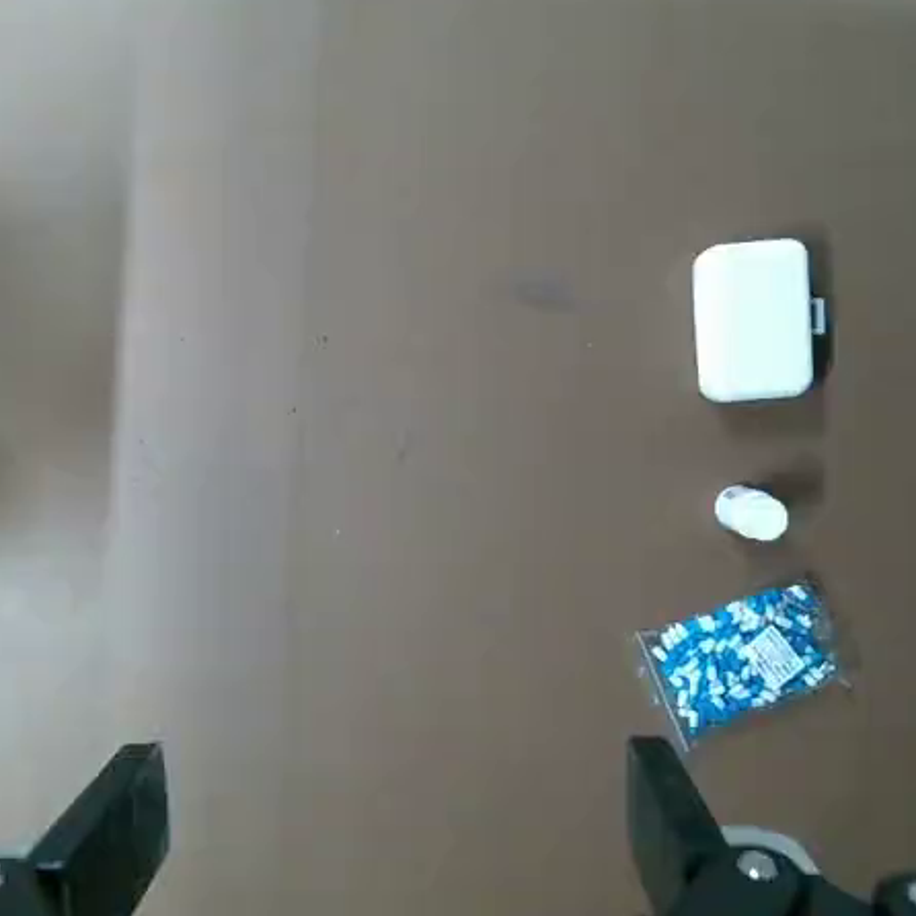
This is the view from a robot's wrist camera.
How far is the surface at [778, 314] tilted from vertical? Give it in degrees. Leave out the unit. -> 87
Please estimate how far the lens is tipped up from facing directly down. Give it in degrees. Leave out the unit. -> 5
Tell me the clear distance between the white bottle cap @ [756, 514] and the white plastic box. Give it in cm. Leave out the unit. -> 6
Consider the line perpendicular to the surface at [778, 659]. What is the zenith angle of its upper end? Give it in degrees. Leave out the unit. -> 4
